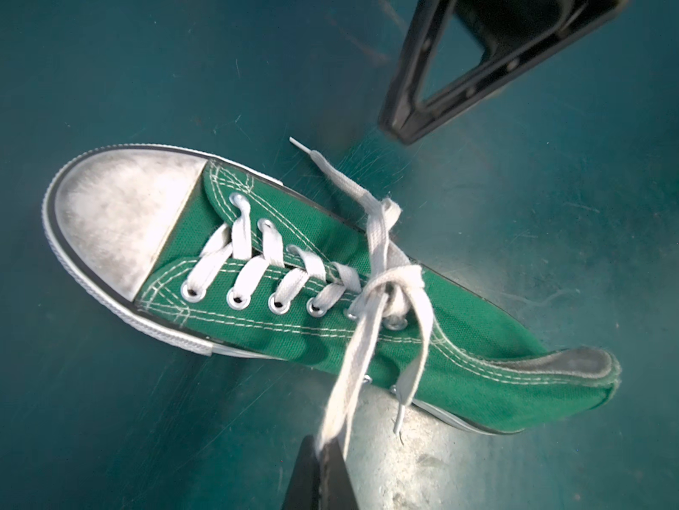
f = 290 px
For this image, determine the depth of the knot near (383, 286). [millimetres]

114 millimeters

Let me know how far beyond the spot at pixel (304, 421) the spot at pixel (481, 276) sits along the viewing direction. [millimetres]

57 millimeters

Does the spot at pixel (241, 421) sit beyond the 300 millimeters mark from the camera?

no

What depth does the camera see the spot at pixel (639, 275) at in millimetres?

249 millimeters

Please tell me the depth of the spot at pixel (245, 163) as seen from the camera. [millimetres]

176 millimeters

